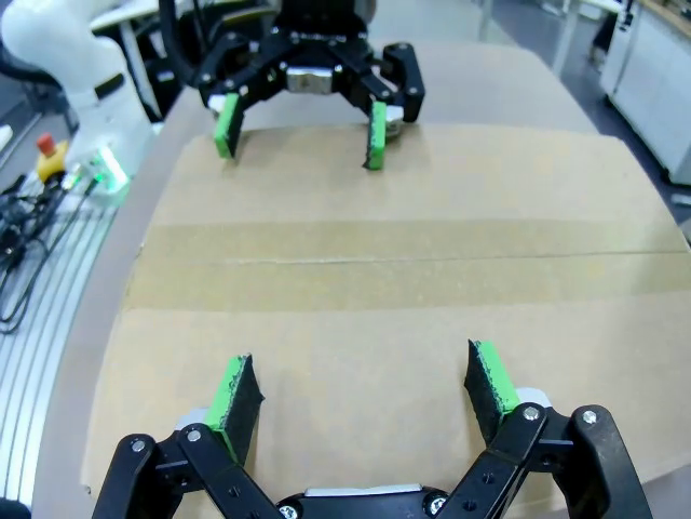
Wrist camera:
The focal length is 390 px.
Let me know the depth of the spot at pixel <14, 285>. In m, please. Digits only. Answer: 0.497
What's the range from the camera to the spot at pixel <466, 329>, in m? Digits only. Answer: 0.155
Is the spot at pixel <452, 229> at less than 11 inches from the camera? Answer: yes
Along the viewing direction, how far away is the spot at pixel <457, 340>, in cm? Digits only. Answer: 15.2
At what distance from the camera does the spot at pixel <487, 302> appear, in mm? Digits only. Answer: 165
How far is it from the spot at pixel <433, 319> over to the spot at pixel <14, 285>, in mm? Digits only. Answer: 686
